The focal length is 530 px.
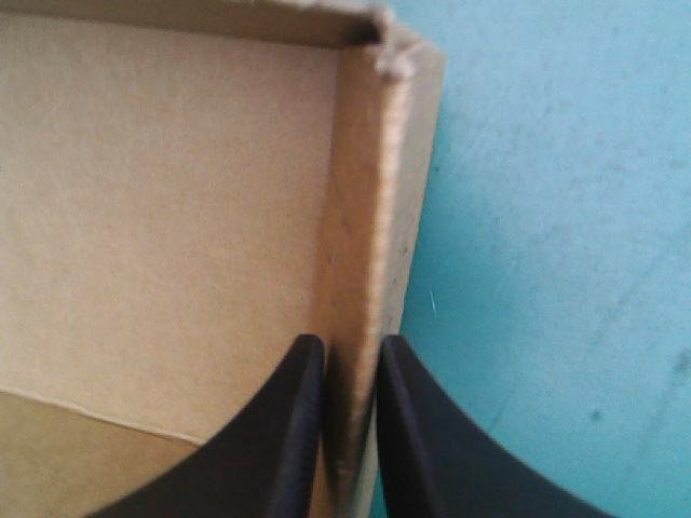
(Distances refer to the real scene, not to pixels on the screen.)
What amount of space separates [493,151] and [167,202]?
135 mm

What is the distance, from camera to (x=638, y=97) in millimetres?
196

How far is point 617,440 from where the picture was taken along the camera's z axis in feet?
0.68

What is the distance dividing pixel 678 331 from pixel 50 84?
26.5cm

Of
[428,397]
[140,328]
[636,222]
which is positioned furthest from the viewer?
[140,328]

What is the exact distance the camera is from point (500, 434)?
0.21 metres

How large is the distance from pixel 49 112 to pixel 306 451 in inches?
7.96

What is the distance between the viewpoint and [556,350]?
207mm

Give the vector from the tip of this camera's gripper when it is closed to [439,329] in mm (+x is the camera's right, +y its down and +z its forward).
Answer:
(37, 6, 93)

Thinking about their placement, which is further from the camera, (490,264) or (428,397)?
(490,264)

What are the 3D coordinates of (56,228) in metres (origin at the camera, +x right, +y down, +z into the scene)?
(-0.129, -0.003, 0.242)

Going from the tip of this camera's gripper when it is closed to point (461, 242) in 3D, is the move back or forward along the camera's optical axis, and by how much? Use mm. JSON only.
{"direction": "forward", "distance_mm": 89}

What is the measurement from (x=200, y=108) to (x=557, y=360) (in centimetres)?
17.1

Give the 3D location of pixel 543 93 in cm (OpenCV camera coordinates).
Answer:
(7.5, -5.3, 20.2)

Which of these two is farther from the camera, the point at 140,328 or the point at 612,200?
the point at 140,328

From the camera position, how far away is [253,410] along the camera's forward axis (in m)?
0.09

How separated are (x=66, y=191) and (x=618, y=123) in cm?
22.6

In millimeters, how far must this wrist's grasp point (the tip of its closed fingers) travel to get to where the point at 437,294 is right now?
99

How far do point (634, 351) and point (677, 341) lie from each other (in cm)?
1.5

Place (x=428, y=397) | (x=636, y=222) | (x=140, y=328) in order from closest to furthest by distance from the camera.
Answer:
(x=428, y=397) → (x=636, y=222) → (x=140, y=328)

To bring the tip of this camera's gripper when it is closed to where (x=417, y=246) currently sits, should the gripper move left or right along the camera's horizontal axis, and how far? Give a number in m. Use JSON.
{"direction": "right", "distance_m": 0.028}

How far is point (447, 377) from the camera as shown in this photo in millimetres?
216

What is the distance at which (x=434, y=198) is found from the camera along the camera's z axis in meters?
0.21

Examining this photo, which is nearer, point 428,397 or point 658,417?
point 428,397

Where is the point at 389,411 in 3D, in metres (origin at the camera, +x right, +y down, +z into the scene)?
(0.008, 0.033, 0.099)

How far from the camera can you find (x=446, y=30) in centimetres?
20.8

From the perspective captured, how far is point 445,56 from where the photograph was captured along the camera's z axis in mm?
207
